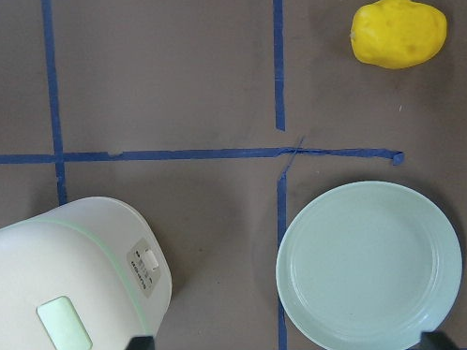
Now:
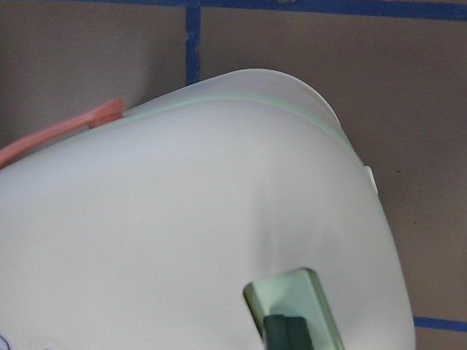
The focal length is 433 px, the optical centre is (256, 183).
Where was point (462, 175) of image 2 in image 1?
[240, 248]
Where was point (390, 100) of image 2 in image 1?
[186, 206]
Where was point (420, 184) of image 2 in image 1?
[216, 257]
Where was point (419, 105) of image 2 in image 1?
[204, 207]
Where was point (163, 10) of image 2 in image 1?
[41, 165]
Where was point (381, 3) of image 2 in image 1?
[169, 152]
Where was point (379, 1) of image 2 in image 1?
[167, 151]
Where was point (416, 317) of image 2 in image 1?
out of view
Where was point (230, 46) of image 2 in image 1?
[84, 183]
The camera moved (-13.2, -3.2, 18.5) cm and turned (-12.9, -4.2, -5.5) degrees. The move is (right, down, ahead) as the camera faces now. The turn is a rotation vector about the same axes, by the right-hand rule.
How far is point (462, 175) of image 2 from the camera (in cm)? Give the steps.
Match in image 1: (240, 248)
Lens distortion: small
Without the rotation = (240, 248) rotated by (12.9, 4.2, 5.5) degrees = (270, 150)
Parallax in x = 270 - 462 = -192 px
Pixels from centre = 270 - 256 = 14 px
Depth = (focal length * move right - pixels from centre * move ahead) / parallax = (433 * (-13.2) - 14 * 18.5) / (-192) = (-5715.6 - 259) / (-192) = -5974.6 / (-192) = 31.1 cm
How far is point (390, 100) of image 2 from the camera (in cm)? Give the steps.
Match in image 1: (186, 206)
Lens distortion: small
Without the rotation = (186, 206) rotated by (12.9, 4.2, 5.5) degrees = (220, 103)
Parallax in x = 220 - 390 = -170 px
Pixels from centre = 220 - 256 = -36 px
Depth = (focal length * move right - pixels from centre * move ahead) / parallax = (433 * (-13.2) - (-36) * 18.5) / (-170) = (-5715.6 - (-666)) / (-170) = -5049.6 / (-170) = 29.7 cm
